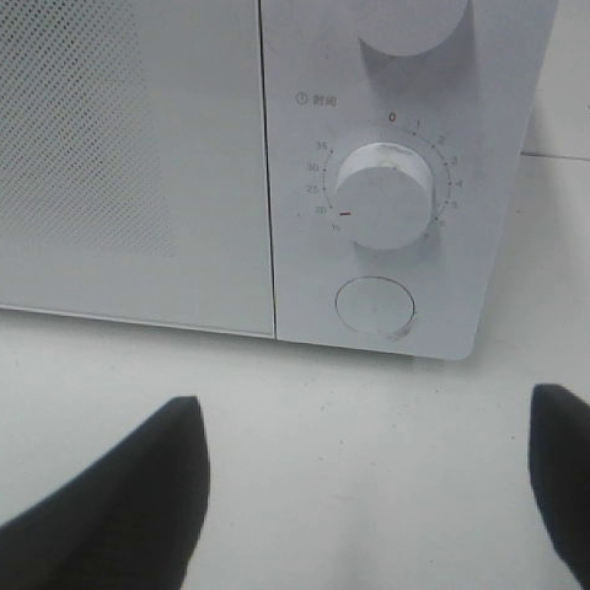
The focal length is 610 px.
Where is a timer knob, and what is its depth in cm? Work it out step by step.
Position in the image: (385, 196)
Edge pixels: (384, 143), (384, 250)
Span in pixels = 250 - 143 = 107 px
Physical span ≈ 4.0 cm
Depth = focal length × physical span / span in pixels = 610 × 4.0 / 107 = 22.8 cm
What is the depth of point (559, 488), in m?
0.10
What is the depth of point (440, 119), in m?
0.21
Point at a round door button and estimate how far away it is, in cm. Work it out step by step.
Position in the image: (376, 309)
Edge pixels: (336, 307), (413, 307)
Span in pixels = 413 - 336 = 77 px
Physical span ≈ 3.5 cm
Depth = focal length × physical span / span in pixels = 610 × 3.5 / 77 = 27.7 cm
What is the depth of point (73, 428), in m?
0.26
